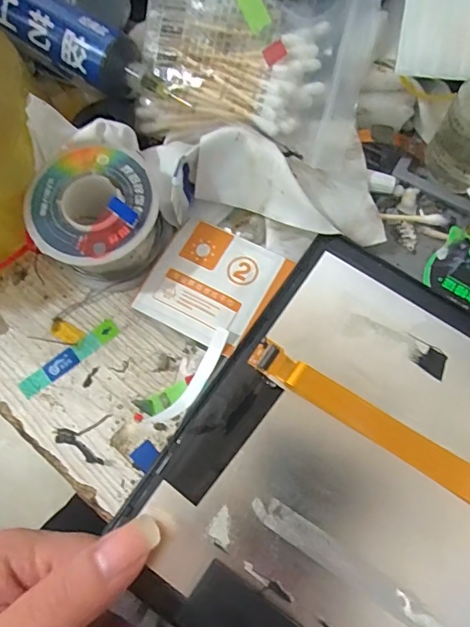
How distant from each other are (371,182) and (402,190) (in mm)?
16

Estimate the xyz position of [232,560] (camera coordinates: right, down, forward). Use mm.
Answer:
(-1, 89, 162)

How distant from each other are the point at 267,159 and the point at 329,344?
80 mm

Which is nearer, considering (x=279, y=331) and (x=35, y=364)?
(x=279, y=331)

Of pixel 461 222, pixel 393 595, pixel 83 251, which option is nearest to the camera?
pixel 393 595

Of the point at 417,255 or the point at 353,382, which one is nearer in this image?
the point at 353,382

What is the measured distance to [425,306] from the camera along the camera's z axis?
19.0 cm

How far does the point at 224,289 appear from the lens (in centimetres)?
20.5

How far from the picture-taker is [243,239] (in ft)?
0.696

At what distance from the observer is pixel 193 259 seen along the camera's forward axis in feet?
0.695

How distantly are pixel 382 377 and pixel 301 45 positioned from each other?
0.138 meters

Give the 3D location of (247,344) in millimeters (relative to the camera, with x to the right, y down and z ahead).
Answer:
(5, 13, 188)

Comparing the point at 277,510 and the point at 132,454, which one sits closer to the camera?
the point at 277,510

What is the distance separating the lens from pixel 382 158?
22.4cm

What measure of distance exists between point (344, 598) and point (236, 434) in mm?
69

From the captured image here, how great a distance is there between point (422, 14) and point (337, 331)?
13.5cm

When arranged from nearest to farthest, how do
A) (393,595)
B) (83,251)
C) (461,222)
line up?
1. (393,595)
2. (83,251)
3. (461,222)

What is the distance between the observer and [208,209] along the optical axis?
8.71 inches

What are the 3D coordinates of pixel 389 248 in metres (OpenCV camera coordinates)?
(0.069, -0.029, 0.210)

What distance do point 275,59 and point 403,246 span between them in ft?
0.307

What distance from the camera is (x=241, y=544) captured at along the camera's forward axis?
0.164 metres

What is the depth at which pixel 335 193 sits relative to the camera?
0.205 m

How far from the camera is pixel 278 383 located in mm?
181
